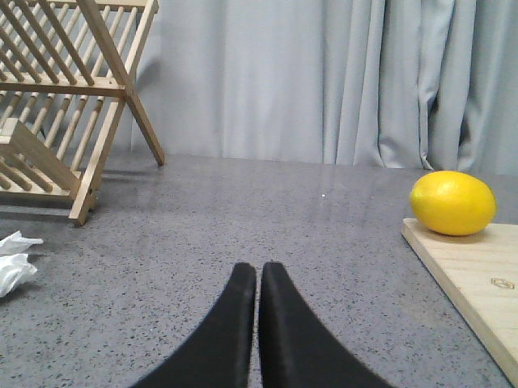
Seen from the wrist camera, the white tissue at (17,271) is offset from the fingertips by 0.172 metres to the left.
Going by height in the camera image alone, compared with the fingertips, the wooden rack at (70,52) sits higher.
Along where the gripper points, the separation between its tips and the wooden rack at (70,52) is 0.361 metres.
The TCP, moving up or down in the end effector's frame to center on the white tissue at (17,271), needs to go 0.093 metres down.
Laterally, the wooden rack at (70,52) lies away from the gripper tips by 0.199 metres to the left.
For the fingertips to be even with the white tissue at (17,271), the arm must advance 0.153 metres.
